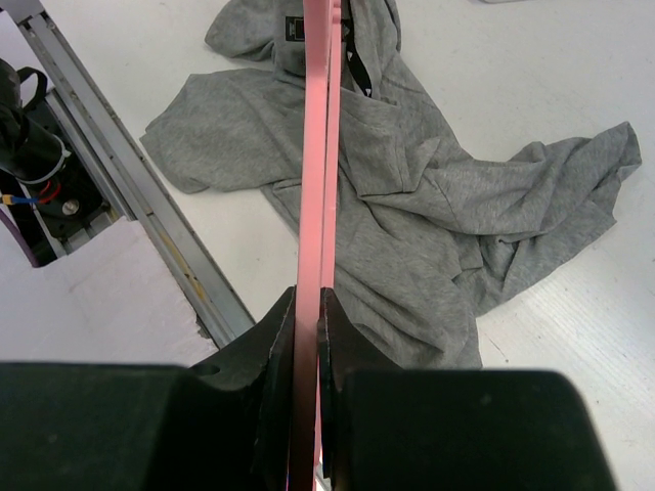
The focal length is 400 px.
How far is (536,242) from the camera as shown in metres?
0.35

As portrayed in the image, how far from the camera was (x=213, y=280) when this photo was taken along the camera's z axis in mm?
405

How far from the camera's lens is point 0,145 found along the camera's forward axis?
0.38m

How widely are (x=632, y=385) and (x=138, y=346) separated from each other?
17.15 inches

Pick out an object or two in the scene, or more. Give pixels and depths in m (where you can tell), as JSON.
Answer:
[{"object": "shirt", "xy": [409, 205], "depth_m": 0.335}, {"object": "hanger", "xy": [317, 153]}]

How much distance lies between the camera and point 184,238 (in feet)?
1.39

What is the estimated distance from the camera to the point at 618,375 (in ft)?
1.06

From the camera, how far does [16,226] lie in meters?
0.45

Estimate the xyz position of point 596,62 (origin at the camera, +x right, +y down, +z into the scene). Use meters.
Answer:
(0.282, -0.198, 0.416)

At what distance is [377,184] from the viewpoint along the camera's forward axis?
34.4 cm

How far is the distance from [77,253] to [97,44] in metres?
0.30

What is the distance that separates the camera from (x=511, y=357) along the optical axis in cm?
33.9

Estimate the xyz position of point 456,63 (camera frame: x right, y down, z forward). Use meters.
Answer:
(0.143, -0.208, 0.441)

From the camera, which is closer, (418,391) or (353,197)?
(418,391)

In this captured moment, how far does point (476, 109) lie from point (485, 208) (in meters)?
0.14

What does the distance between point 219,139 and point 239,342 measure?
1.175ft

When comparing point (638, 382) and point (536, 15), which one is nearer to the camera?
point (638, 382)

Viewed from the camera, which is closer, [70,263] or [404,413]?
[404,413]
